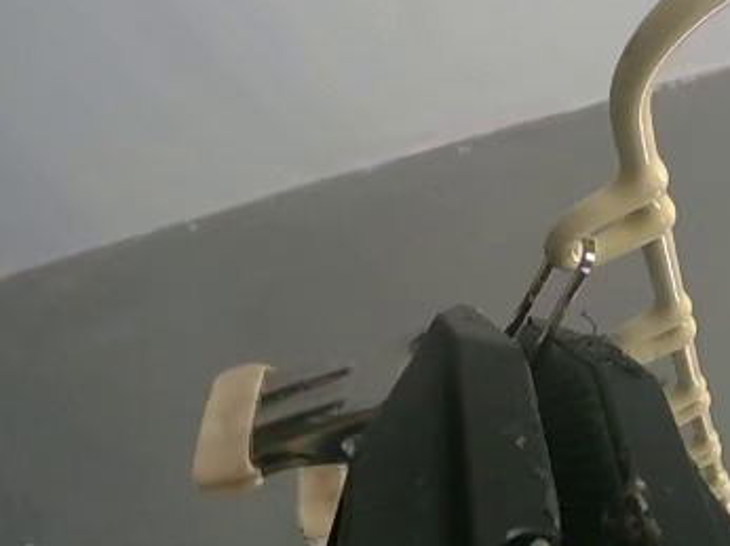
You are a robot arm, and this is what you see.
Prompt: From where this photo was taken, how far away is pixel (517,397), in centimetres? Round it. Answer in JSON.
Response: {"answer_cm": 7}

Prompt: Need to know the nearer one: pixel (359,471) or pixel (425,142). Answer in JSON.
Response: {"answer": "pixel (359,471)"}

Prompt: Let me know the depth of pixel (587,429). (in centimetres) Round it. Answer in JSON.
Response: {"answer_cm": 7}

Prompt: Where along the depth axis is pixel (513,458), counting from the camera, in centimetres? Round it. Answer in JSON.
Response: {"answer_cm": 7}

